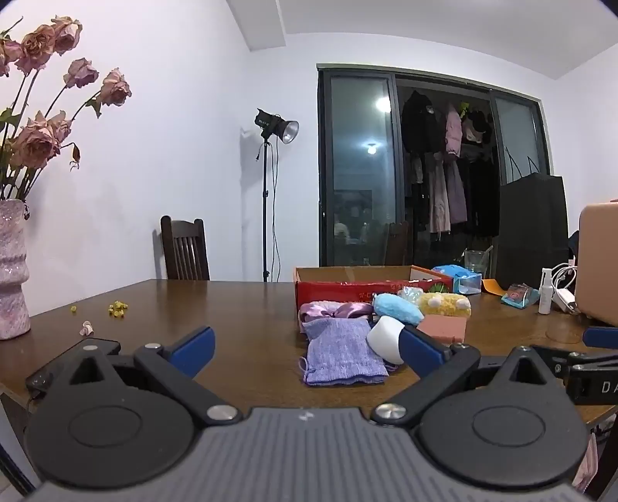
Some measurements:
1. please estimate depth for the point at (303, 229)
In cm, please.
214.6 centimetres
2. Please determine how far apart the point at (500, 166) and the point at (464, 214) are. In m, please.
1.015 metres
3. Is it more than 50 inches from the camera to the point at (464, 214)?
yes
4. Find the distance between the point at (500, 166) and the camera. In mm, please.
2090 millimetres
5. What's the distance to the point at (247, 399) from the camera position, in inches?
10.1 inches
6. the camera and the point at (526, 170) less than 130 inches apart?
yes
